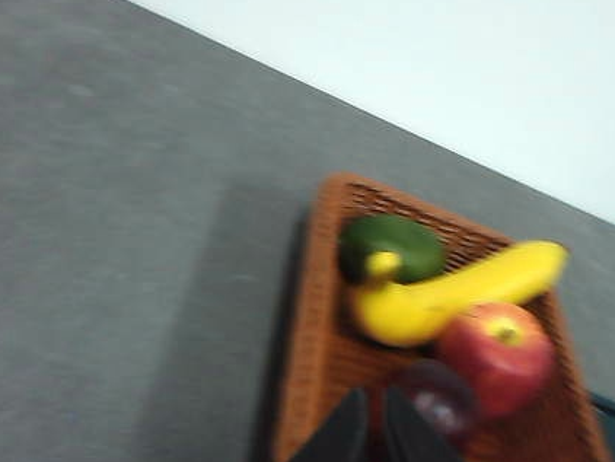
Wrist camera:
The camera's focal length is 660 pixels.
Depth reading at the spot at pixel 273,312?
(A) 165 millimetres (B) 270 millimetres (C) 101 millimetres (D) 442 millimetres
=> (D) 442 millimetres
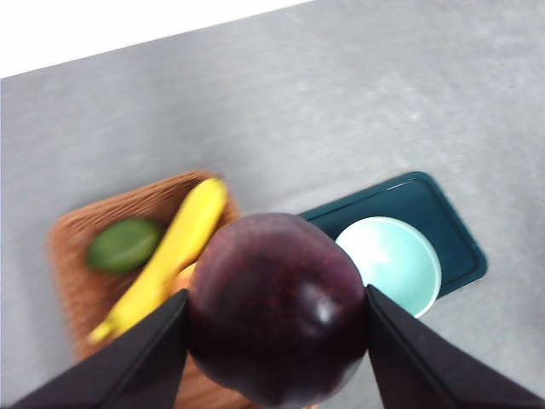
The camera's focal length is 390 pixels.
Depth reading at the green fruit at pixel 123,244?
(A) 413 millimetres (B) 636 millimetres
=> (A) 413 millimetres
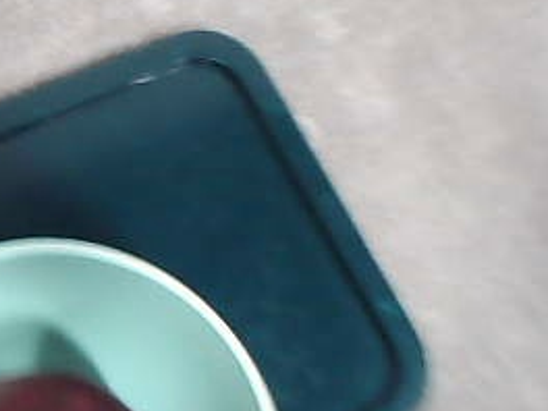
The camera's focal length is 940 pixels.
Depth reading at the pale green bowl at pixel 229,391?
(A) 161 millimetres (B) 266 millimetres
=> (B) 266 millimetres
